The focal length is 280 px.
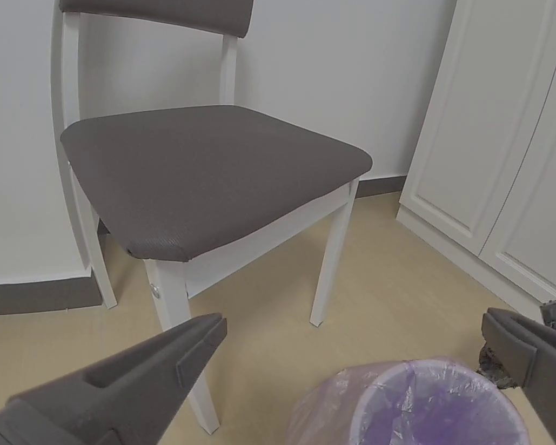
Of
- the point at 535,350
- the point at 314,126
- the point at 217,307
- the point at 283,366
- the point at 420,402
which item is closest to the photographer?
the point at 535,350

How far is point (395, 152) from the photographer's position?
3.925 ft

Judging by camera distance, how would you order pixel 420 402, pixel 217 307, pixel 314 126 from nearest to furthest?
pixel 420 402 < pixel 217 307 < pixel 314 126

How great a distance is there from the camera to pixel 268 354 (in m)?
0.595

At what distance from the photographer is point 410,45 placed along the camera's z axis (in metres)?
0.886

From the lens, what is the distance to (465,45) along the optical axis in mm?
645

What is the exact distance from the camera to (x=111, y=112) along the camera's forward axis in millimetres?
674

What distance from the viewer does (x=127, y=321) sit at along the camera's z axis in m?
0.617

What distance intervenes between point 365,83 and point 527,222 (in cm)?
74.7

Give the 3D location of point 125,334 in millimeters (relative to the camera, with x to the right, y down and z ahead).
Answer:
(-343, 248, 588)

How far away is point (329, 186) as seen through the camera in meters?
0.338

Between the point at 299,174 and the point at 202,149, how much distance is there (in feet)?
0.414

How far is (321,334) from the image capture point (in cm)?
64.4

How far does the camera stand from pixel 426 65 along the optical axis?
96.8 centimetres

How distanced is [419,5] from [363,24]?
0.991ft

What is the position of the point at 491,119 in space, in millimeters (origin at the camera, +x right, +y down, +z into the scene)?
(637, -303, 638)

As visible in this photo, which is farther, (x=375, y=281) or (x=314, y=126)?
(x=314, y=126)

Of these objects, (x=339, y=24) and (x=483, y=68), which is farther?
(x=339, y=24)

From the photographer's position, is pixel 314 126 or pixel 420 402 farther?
pixel 314 126

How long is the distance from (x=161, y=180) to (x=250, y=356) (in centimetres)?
45.6

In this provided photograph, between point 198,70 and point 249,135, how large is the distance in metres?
0.443

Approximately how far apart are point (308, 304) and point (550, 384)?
2.287 ft

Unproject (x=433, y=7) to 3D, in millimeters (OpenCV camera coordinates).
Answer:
(600, -881, 807)
